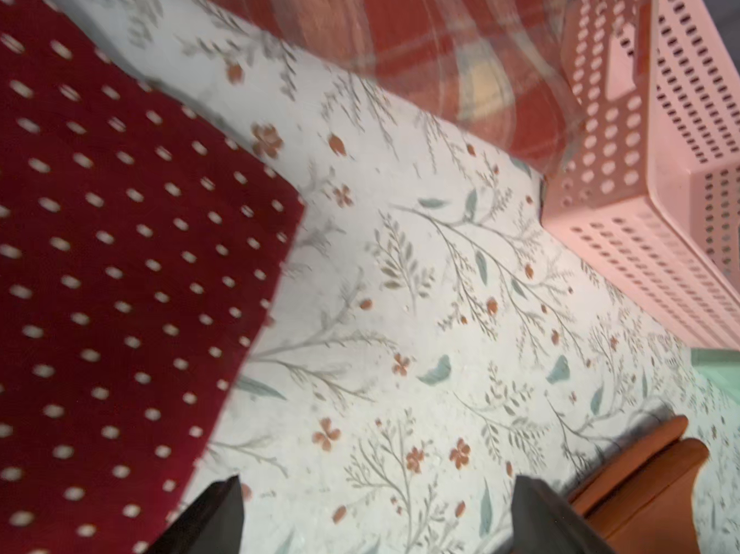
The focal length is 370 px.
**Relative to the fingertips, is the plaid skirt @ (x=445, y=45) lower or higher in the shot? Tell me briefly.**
In the shot, the plaid skirt @ (x=445, y=45) appears higher than the fingertips.

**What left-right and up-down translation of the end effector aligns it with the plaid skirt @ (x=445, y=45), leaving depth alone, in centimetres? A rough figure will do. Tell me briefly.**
Roughly 4 cm right and 11 cm up.

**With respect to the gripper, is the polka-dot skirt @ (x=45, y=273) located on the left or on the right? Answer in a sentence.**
For the polka-dot skirt @ (x=45, y=273), it's left.

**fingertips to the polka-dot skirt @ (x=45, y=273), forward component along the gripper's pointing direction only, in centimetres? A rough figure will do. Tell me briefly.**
5 cm.

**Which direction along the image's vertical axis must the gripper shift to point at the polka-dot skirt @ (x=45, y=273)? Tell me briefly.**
Up, in the image.

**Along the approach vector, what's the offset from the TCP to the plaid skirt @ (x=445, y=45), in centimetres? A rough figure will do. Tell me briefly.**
18 cm in the pointing direction.

